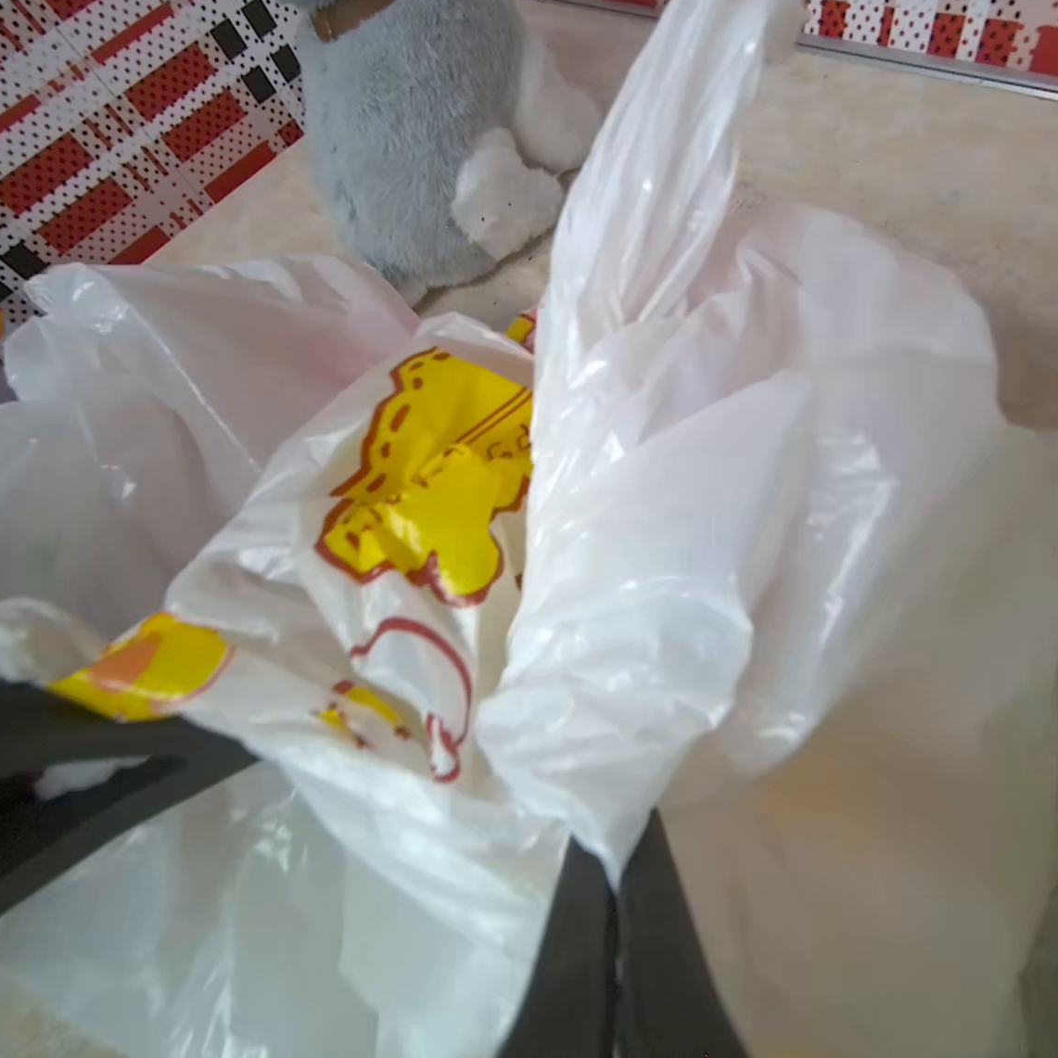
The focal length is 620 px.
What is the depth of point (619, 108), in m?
0.11
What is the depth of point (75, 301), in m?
0.18
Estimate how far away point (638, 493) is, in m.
0.09
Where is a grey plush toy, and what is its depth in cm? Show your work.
Position in the image: (407, 125)
Endpoints: (305, 135), (547, 47)
Span in pixels = √((547 - 305)² + (135 - 47)²) = 258 px
True span ≈ 13.8 cm
Depth = focal length × true span / span in pixels = 620 × 13.8 / 258 = 33.2 cm
